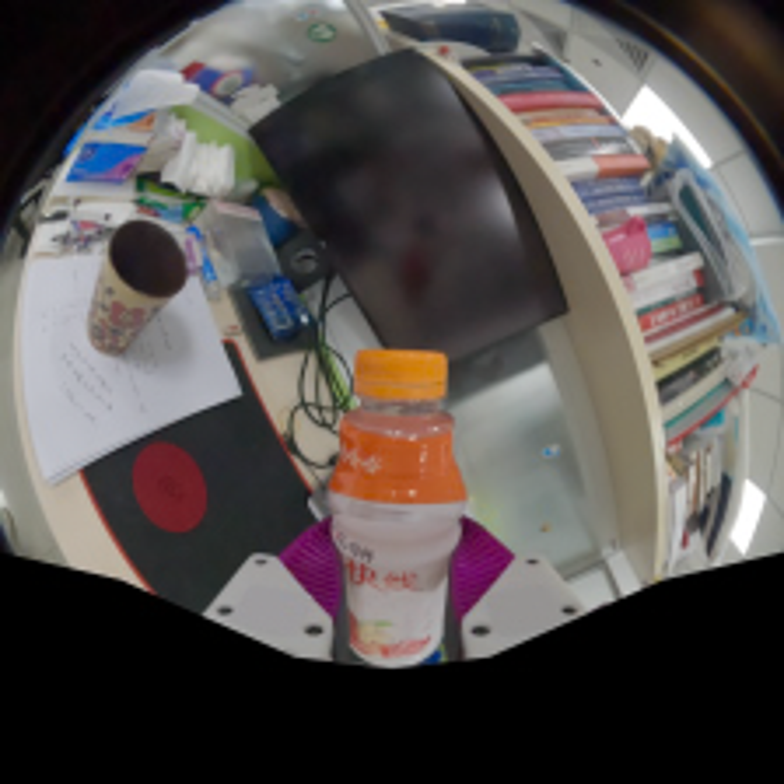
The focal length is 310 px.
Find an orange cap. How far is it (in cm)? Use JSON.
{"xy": [404, 372], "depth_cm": 10.3}
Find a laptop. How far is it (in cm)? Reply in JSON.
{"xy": [414, 204], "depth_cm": 38.9}
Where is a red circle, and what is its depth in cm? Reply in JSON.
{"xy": [197, 488], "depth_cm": 24.6}
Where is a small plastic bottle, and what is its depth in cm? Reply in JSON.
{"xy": [400, 509], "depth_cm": 9.5}
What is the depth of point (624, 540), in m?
0.500
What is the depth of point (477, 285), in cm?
44.3
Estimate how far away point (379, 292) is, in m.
0.463
